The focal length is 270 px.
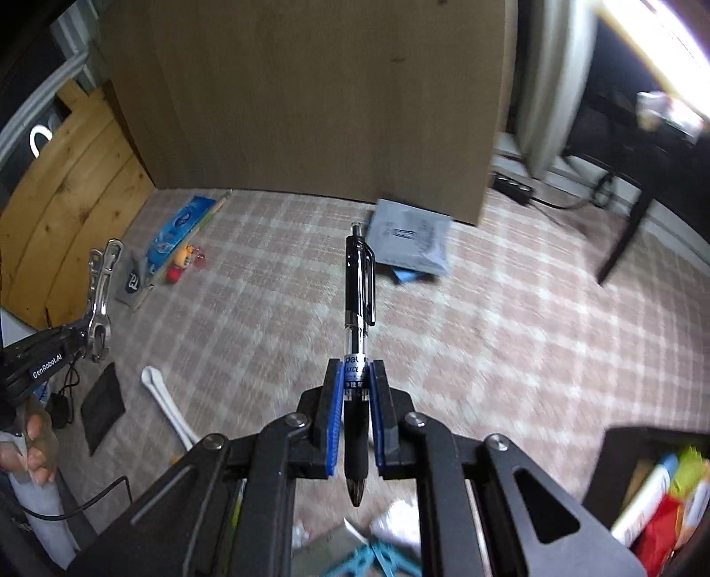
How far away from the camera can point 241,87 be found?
0.20 m

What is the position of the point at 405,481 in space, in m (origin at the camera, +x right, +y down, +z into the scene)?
(0.036, 0.133, 0.161)

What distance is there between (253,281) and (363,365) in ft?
0.58

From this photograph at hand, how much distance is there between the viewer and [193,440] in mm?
191

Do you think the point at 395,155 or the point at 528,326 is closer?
the point at 528,326

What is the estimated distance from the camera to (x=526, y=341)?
0.614 feet

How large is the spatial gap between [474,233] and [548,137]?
15.6cm

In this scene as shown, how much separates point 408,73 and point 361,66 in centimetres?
3.8

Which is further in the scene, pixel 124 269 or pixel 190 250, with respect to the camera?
pixel 124 269

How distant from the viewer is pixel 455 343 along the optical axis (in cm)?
19.8

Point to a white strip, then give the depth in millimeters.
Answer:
(171, 411), 199 millimeters

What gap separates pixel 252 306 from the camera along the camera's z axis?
24.1 centimetres

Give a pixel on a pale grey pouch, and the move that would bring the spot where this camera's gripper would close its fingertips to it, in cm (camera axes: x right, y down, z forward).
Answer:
(411, 240), offset (4.6, -8.3, 9.7)

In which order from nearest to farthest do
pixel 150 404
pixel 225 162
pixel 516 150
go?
1. pixel 150 404
2. pixel 516 150
3. pixel 225 162

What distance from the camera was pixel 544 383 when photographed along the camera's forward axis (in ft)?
0.56

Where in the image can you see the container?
[610,470]

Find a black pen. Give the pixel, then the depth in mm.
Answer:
(358, 311), 127 mm

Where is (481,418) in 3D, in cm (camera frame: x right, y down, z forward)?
(9.2, 9.0, 17.0)

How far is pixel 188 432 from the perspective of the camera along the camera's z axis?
0.19m

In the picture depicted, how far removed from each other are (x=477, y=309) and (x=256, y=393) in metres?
0.19

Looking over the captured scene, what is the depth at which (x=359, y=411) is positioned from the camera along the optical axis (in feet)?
0.36
